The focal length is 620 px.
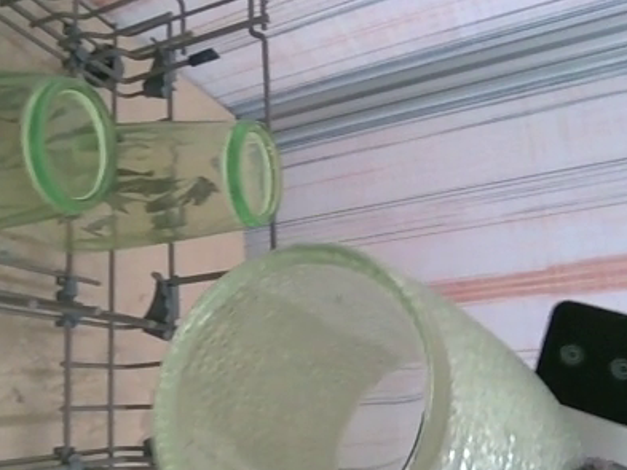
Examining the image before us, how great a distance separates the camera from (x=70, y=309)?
38.8 centimetres

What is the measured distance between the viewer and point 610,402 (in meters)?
0.242

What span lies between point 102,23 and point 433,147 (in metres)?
0.402

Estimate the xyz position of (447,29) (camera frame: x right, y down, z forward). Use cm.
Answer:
(14.2, -21.9, 70.1)

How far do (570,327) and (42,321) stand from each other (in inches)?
13.16

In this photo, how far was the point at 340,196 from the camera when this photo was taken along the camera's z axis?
0.796 metres

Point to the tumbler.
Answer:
[390, 434]

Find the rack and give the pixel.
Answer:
(94,322)

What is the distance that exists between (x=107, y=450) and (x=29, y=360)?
3.78 inches

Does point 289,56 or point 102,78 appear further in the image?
point 289,56

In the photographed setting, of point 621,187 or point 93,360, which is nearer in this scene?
point 93,360

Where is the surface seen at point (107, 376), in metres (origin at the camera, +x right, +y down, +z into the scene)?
(-0.163, 0.112, 0.472)

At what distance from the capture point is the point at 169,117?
1.581 feet

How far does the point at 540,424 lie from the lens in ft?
0.438

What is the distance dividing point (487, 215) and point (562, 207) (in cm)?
7.8

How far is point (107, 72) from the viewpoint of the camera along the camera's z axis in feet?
1.563

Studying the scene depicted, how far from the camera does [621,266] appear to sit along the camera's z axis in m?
0.679

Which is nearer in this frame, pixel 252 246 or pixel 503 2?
pixel 503 2

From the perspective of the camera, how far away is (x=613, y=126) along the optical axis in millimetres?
708
